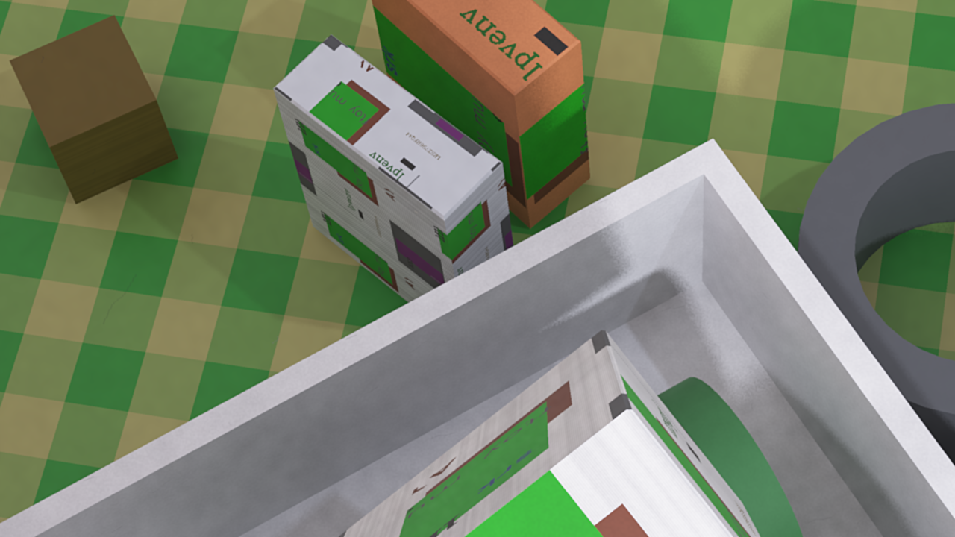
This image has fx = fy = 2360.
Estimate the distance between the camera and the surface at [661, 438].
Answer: The camera is 49.2cm from the surface at [661, 438].
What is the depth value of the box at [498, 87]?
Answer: Looks like 73.7cm.
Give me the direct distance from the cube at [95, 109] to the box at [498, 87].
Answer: I get 14.8cm.
